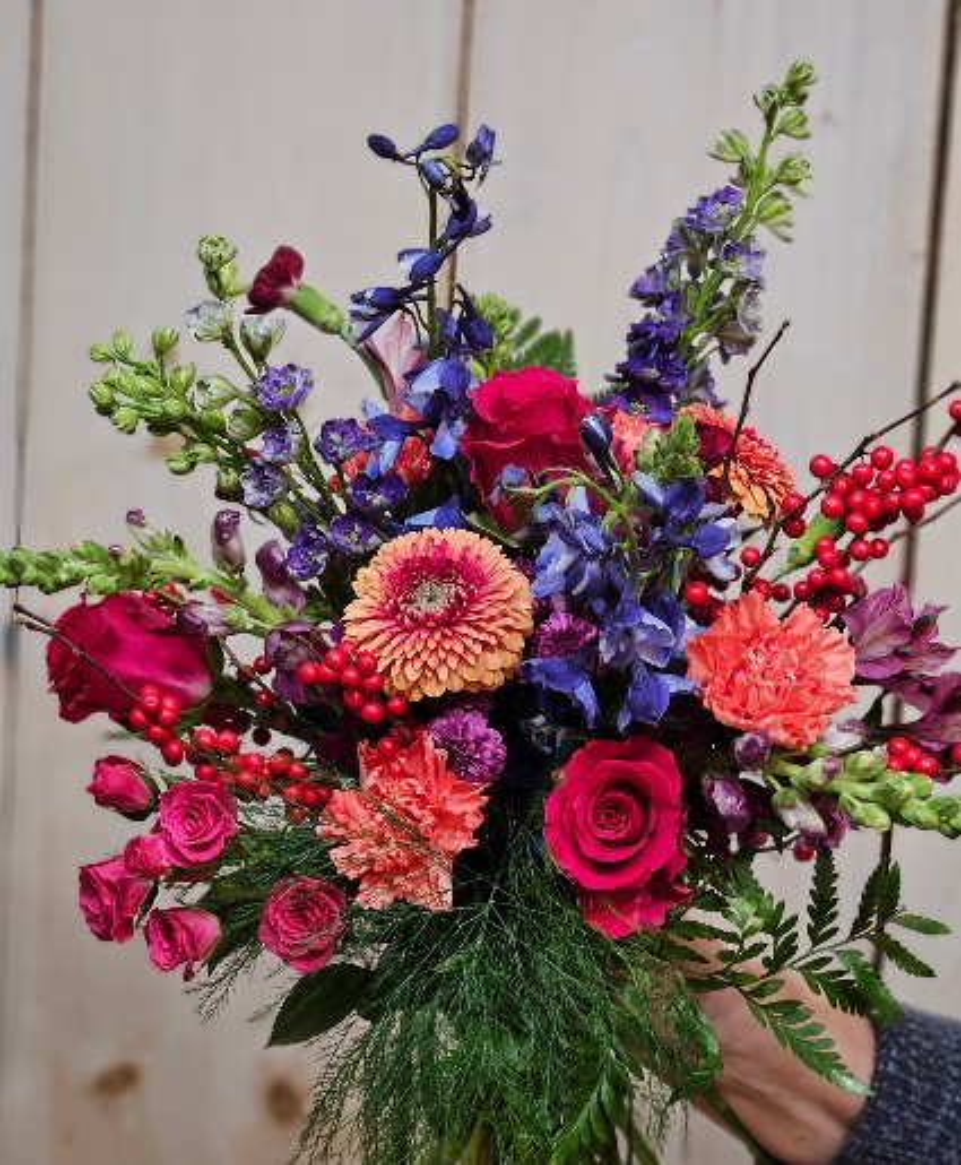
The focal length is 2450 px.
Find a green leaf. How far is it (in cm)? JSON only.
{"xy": [319, 1003], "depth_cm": 114.5}
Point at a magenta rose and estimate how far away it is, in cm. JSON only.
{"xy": [620, 833], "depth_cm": 103.9}
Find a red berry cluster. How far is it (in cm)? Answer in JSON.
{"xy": [353, 682], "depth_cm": 105.3}
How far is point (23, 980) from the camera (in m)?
1.643
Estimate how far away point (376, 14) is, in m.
1.600
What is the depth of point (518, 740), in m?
1.104
